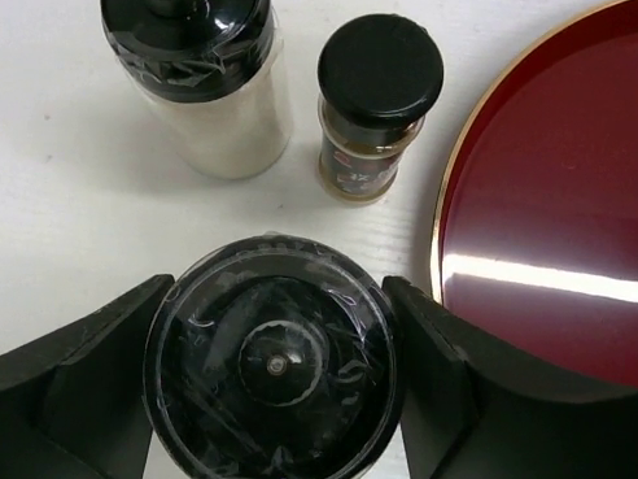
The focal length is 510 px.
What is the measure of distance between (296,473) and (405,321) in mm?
42

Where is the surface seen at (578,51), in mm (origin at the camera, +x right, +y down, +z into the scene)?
(140, -101, 276)

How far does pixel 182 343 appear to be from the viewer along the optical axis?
0.114 meters

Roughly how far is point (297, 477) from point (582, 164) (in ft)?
0.752

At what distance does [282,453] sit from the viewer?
0.362 feet

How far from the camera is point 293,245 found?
0.121 m

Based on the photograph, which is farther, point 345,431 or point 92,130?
point 92,130

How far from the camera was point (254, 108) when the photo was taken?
0.657 feet

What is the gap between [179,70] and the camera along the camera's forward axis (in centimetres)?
16.3

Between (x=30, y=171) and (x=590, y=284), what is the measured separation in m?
0.296

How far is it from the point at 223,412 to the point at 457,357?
0.054 meters

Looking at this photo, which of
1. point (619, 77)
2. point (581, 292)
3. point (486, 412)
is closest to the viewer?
point (486, 412)

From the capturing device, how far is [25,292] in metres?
0.253

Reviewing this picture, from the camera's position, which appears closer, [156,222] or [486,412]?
[486,412]

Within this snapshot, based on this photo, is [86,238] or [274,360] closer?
[274,360]

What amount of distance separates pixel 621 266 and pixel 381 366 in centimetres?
19.7

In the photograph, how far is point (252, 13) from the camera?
163 mm

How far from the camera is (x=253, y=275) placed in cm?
11.7

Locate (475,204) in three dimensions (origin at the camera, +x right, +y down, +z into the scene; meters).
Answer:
(0.079, -0.018, 0.261)

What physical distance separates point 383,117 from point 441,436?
0.336ft

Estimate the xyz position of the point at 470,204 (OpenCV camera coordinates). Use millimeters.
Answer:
(77, -18, 261)

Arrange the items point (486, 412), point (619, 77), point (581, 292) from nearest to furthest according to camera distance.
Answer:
point (486, 412)
point (581, 292)
point (619, 77)

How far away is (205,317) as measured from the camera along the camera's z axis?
4.53 inches
